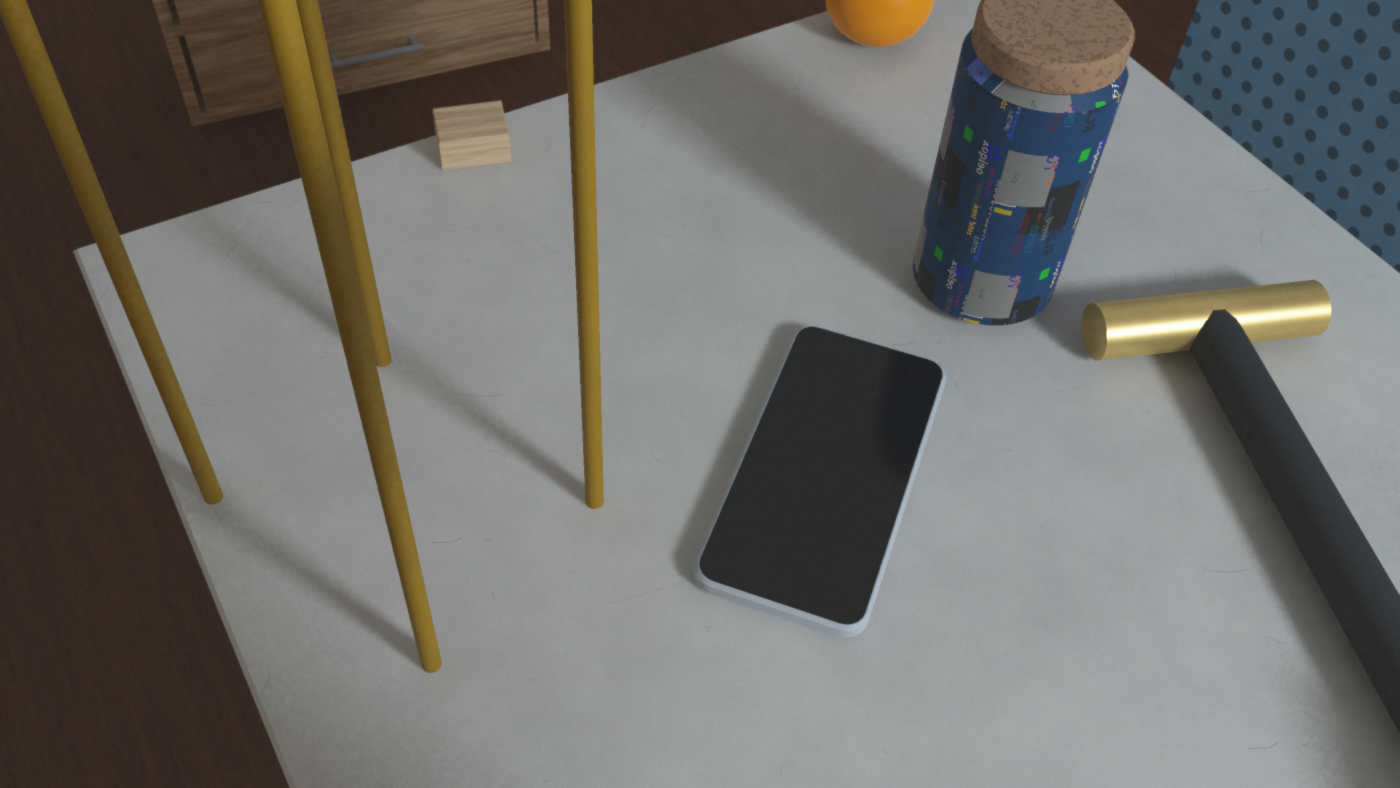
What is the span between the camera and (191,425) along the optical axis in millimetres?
513

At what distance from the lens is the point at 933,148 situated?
71.4cm

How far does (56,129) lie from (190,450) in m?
0.158

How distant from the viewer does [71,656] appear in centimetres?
140.6

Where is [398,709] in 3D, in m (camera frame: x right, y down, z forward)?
(-0.112, 0.117, 0.495)

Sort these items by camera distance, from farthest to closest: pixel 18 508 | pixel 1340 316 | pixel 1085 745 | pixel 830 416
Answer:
1. pixel 18 508
2. pixel 1340 316
3. pixel 830 416
4. pixel 1085 745

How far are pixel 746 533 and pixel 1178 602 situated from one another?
17.6 centimetres

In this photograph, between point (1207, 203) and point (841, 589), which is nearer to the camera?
point (841, 589)

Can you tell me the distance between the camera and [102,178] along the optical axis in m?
1.879

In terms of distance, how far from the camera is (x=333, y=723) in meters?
0.491

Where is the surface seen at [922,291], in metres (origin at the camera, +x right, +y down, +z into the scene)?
(0.106, -0.049, 0.636)

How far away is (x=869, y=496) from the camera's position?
55.6 cm

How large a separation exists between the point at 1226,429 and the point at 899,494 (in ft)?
0.524

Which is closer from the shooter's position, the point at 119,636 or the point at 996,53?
the point at 996,53

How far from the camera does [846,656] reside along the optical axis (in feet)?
1.696

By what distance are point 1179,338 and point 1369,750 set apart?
0.195 m

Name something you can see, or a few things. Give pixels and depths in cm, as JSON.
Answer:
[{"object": "hammer", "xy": [1271, 439], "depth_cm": 56.5}, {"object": "block", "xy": [472, 135], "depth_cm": 67.7}]

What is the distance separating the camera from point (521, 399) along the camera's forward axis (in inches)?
23.31
